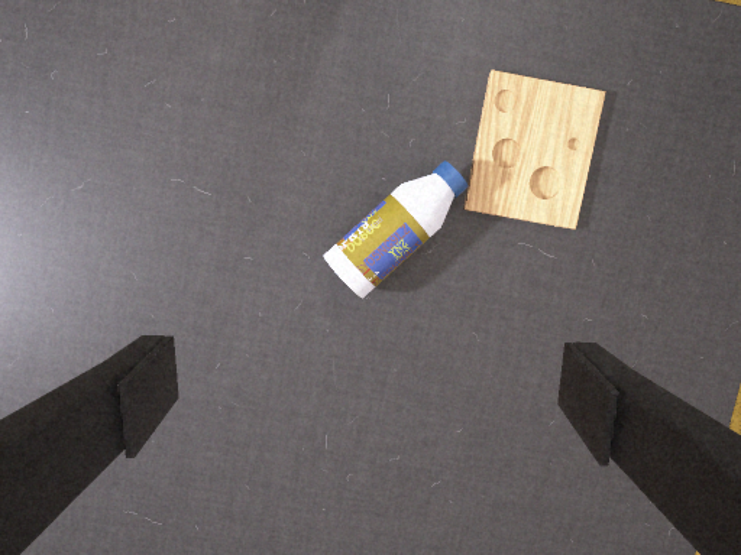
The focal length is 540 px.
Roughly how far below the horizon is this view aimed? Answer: ~84 degrees
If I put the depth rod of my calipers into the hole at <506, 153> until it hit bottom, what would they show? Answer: ~0.6 centimeters
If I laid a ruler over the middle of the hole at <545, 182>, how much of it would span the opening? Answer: ~2.9 centimeters
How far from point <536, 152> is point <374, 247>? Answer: ~16.8 centimeters
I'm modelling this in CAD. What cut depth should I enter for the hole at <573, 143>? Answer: ~0.5 centimeters
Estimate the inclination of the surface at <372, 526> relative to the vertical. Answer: ~90 degrees
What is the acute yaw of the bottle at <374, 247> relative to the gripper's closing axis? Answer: ~43 degrees
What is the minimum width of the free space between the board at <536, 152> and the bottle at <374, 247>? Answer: ~1.0 centimeters
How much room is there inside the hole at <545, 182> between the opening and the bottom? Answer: ~0.7 centimeters
